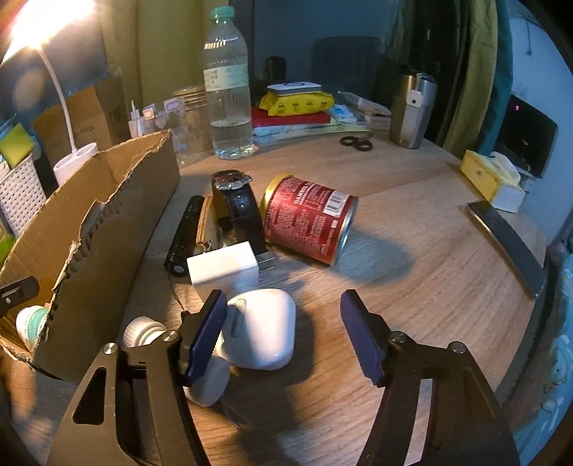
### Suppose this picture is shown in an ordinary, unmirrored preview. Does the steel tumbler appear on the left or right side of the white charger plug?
Right.

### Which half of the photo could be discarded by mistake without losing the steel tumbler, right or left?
Left.

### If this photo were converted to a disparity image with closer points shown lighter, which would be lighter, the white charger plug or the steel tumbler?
The white charger plug.

